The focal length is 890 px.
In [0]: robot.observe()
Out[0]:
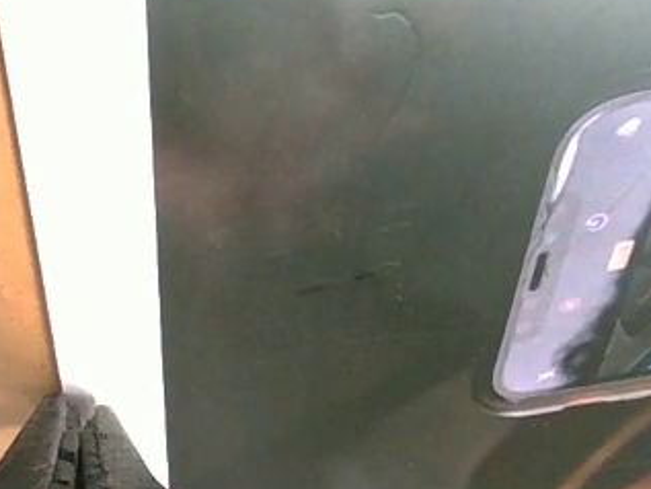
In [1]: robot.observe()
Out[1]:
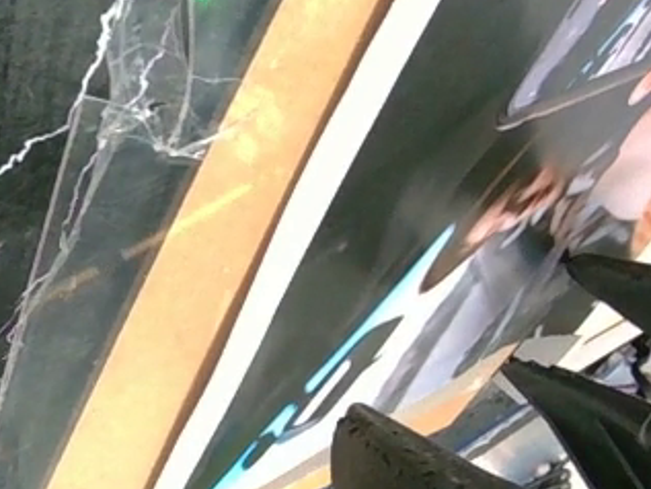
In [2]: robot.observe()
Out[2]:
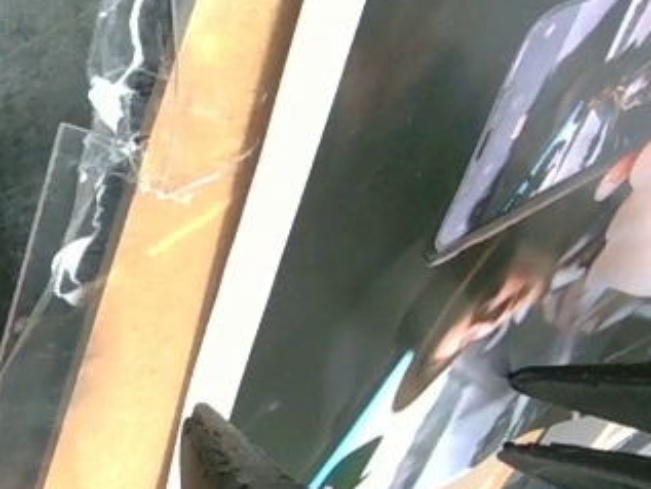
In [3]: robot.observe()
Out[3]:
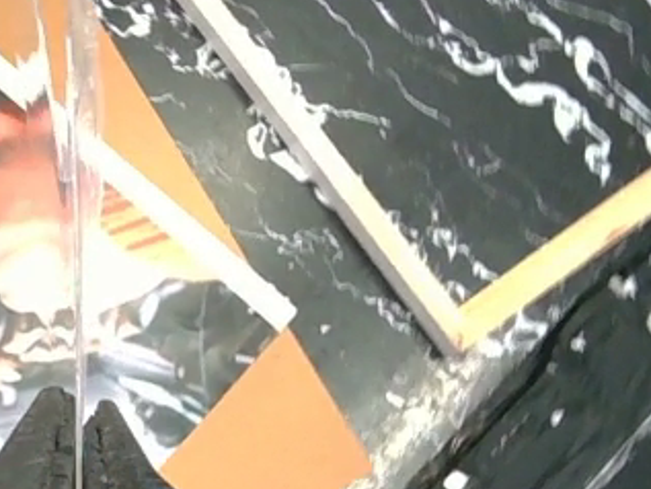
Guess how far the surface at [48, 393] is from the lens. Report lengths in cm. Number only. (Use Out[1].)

17.9

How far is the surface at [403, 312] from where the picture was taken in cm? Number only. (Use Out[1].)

31.3

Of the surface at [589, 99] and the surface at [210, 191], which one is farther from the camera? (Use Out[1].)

surface at [589, 99]

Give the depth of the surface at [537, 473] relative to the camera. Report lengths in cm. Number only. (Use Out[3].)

56.1

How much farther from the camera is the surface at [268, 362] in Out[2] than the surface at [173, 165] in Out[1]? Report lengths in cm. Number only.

4.7

